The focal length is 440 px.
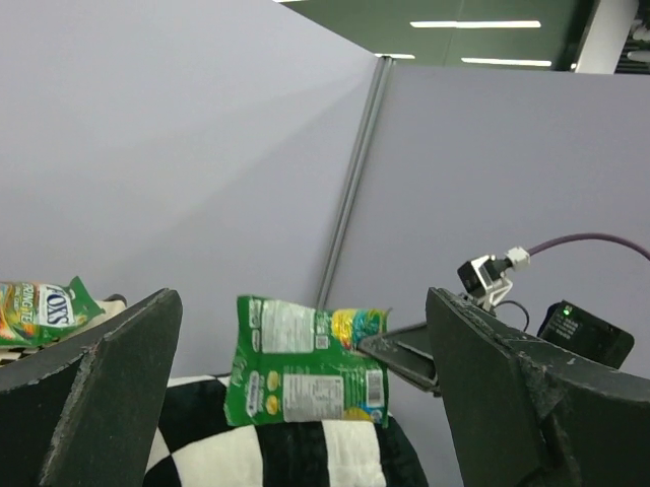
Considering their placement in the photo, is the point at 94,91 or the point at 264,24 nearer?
the point at 94,91

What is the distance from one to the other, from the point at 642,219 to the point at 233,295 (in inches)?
31.98

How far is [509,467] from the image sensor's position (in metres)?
0.093

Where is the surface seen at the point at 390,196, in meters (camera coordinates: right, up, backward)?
(0.161, 0.117, -1.102)

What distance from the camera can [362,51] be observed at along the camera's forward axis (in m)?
1.054

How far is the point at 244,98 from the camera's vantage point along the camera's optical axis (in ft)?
2.847

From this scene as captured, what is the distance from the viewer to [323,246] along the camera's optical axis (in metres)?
1.190

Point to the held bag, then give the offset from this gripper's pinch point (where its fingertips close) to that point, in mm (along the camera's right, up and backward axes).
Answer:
(307, 360), offset (-11, -97, -287)

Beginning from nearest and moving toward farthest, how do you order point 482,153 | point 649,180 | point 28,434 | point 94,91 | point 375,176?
point 28,434, point 94,91, point 649,180, point 482,153, point 375,176

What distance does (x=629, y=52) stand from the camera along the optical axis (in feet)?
9.930

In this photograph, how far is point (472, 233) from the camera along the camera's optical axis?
96.1cm

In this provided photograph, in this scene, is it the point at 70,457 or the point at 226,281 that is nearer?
the point at 70,457

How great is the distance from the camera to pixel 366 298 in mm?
1144

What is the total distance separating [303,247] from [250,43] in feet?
1.655

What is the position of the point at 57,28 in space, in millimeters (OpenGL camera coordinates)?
(-386, 310, -607)

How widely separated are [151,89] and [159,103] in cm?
2.8

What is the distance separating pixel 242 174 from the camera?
36.42 inches

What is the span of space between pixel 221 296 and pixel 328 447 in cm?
39.7
